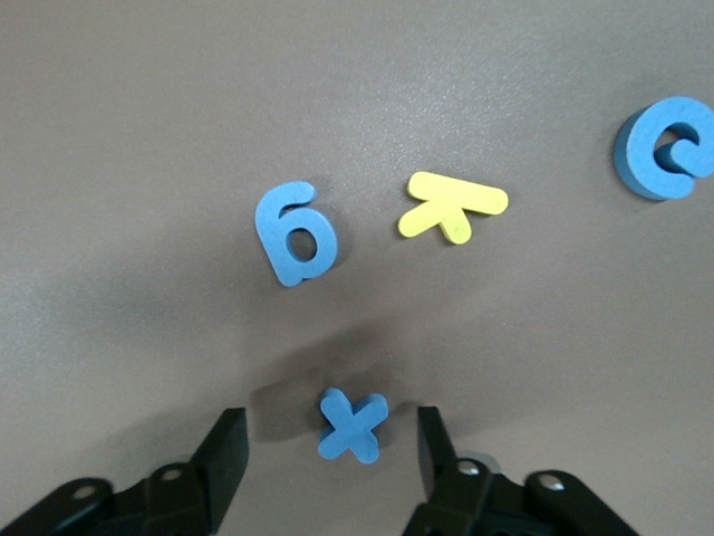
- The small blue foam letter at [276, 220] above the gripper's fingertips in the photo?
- yes
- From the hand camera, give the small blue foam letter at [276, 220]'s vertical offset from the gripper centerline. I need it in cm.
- up: 7.8 cm
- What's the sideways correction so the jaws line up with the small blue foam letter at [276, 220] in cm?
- left: 1.7 cm
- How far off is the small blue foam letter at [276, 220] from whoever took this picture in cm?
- 14.3 cm
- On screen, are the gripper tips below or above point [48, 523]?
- above
